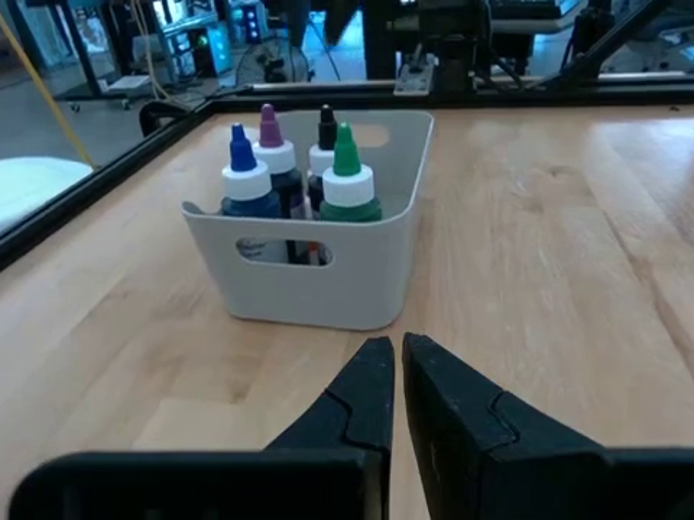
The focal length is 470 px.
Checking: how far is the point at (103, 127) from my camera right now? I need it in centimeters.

Approximately 351.8 cm

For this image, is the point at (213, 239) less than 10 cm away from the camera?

No

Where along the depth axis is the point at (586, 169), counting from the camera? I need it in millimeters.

Approximately 464 mm

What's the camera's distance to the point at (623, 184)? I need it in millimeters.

Approximately 430 mm

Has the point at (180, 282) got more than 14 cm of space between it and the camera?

Yes

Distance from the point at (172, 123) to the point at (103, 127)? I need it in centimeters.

Approximately 337.6 cm

